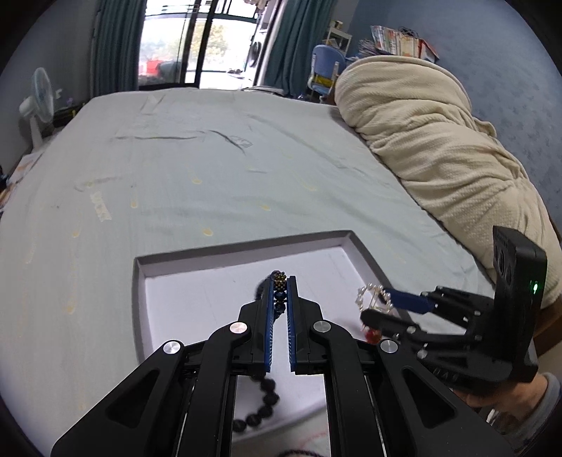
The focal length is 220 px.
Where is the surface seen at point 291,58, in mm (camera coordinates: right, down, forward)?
(99, -1710, 1617)

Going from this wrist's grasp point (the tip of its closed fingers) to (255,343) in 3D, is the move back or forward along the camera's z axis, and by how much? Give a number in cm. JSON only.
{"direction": "back", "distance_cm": 5.8}

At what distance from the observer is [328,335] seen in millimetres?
71

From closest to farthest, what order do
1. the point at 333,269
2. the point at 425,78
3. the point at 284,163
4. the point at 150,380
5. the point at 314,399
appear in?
the point at 150,380, the point at 314,399, the point at 333,269, the point at 284,163, the point at 425,78

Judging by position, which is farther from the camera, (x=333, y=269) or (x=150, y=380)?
(x=333, y=269)

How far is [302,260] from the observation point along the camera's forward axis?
290mm

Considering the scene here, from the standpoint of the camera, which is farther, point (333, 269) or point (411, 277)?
point (411, 277)

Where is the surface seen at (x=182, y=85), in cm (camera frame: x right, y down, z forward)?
(-101.4, -150.4, 166.4)

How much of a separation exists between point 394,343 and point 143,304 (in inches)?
8.41

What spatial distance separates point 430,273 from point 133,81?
7.866 feet

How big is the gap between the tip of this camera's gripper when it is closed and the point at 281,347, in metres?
0.109

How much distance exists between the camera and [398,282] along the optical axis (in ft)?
1.016

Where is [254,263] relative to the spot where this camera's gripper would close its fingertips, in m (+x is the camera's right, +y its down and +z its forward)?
(-0.033, 0.003, 0.134)

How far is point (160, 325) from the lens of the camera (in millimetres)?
176

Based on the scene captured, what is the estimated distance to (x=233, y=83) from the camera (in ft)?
7.764

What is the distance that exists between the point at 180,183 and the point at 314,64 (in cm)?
153.8

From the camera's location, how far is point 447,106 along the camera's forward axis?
534mm

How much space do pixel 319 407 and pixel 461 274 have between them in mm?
477

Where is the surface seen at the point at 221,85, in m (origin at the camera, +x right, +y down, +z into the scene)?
(-0.773, -1.888, 2.234)

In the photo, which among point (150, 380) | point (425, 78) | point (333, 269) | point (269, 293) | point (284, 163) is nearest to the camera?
point (150, 380)

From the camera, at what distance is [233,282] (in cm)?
23.8

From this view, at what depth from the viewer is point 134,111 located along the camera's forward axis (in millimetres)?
470

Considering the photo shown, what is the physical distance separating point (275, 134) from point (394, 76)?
20.91 inches

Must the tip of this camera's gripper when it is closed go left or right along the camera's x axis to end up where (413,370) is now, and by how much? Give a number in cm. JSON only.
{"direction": "right", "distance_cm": 4.3}

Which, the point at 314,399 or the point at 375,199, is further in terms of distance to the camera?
the point at 375,199

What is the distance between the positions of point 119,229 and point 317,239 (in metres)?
0.276

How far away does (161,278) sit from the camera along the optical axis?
0.690 feet
